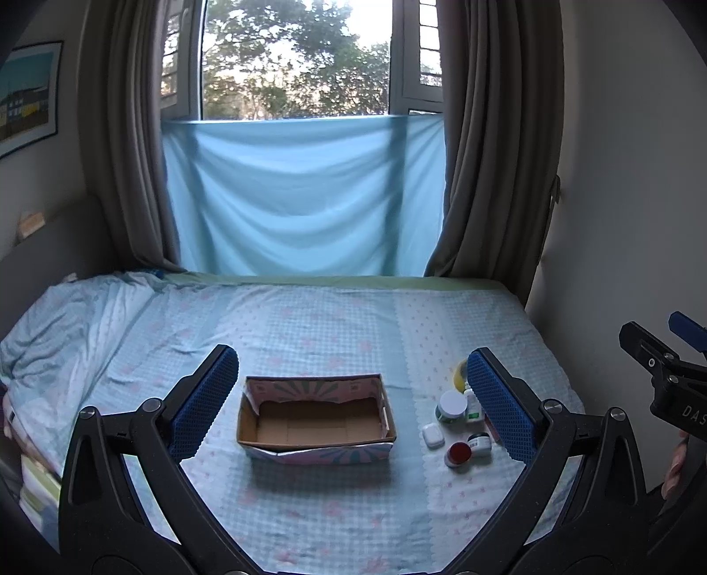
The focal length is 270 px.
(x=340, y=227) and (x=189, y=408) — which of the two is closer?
(x=189, y=408)

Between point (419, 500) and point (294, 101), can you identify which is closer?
point (419, 500)

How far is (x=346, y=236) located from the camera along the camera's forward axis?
1.201 meters

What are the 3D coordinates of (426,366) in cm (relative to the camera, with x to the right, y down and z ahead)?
(19.9, 26.1, 70.0)

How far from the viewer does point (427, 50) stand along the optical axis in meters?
0.802

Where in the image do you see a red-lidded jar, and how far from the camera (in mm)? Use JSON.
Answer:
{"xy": [458, 454], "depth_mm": 446}

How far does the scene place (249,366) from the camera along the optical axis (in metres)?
0.681

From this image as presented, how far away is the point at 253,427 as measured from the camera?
502mm

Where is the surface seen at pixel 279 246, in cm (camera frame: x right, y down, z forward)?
(-34.1, -11.5, 122.2)

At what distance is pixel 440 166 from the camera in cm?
104.1

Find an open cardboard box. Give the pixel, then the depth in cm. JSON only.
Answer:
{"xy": [315, 420], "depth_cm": 55.7}

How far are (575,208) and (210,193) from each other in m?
1.521

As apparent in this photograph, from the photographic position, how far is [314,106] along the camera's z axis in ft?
3.125

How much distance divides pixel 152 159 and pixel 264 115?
1.707 feet

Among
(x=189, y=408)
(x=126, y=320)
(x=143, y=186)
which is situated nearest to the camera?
(x=189, y=408)

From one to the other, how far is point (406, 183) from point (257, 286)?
0.730 meters

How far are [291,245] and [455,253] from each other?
2.349ft

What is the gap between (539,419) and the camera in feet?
0.199

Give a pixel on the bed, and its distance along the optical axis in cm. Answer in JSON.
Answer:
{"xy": [309, 319], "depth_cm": 85.5}

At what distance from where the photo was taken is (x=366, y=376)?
1.881 ft

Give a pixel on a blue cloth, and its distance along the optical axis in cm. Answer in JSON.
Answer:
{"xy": [305, 195], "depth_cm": 110.4}
